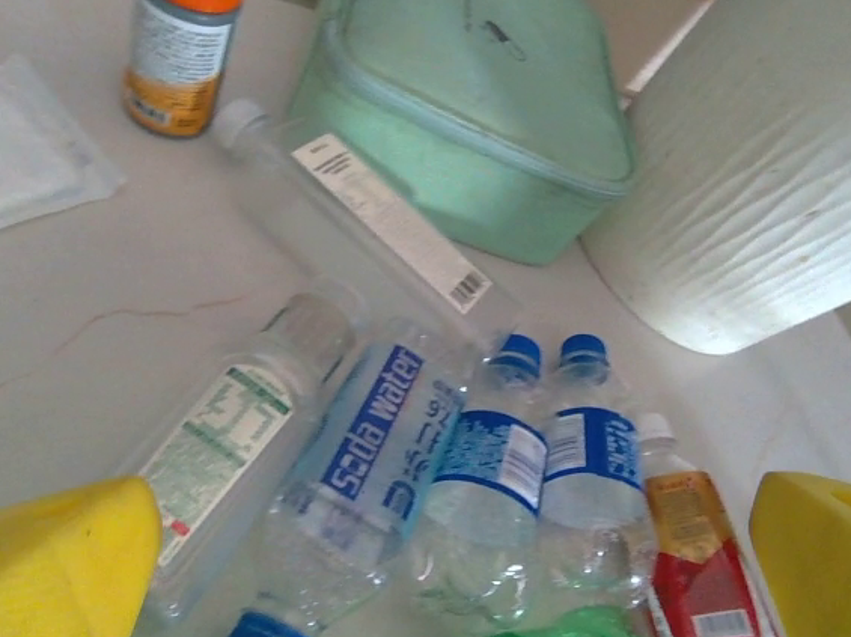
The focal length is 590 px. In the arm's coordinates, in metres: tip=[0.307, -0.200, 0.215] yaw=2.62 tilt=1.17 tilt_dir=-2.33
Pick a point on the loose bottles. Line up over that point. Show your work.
Loose bottles: at (481, 469)
Going straight down, the gripper lands at: (232, 634)
Offset right in the picture: about 0.093 m
Offset up in the picture: about 0.069 m
Picture right, in the arm's axes = (cos(yaw), sin(yaw)) = (cos(2.62), sin(2.62)) = (-0.867, 0.498)
Picture up, in the arm's axes = (-sin(yaw), cos(yaw)) = (-0.498, -0.867)
Move = offset right * picture right + offset up * picture up = 0.093 * (-0.867, 0.498) + 0.069 * (-0.498, -0.867) = (-0.115, -0.014) m
Target = tip + move = (0.307, -0.200) + (-0.115, -0.014) = (0.192, -0.214) m
Length of the move = sqrt((-0.115)^2 + (-0.014)^2) = 0.116 m
Lined up before the move (within 0.02 m)? 0.116 >= 0.02, so no
